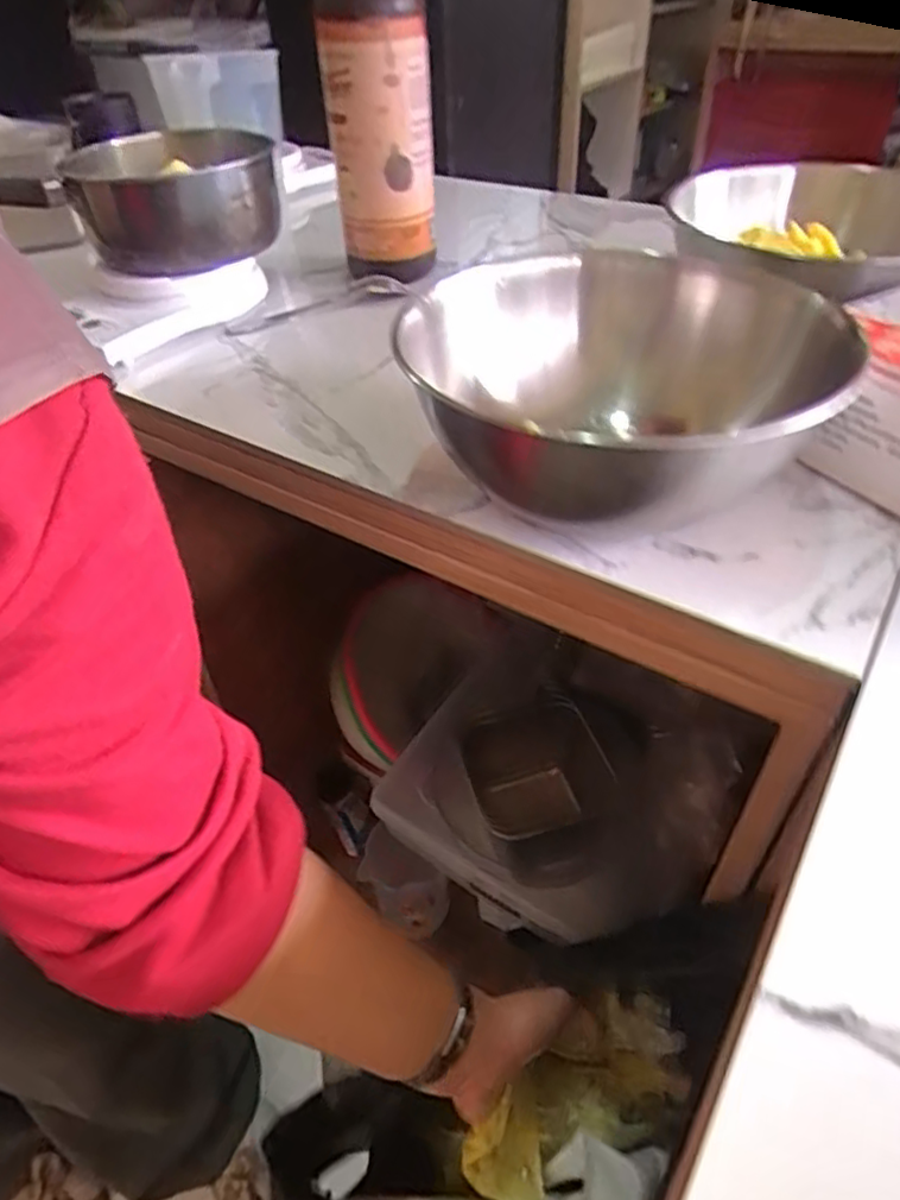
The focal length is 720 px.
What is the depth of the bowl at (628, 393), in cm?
38.2
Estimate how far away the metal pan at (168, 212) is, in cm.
59.1
